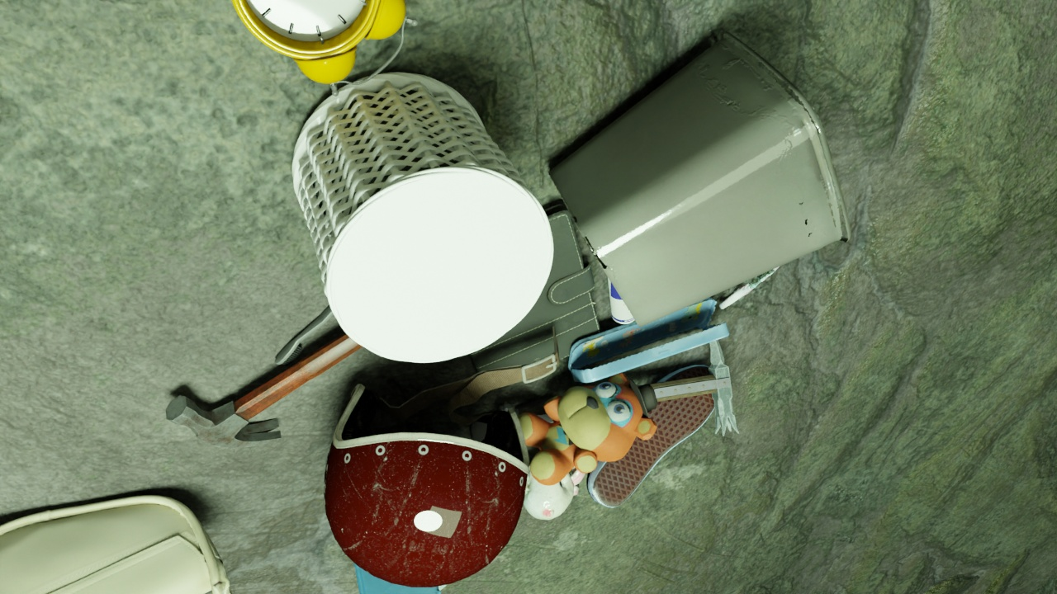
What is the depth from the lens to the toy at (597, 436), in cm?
90.9
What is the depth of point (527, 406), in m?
0.982
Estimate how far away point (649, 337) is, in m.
0.918
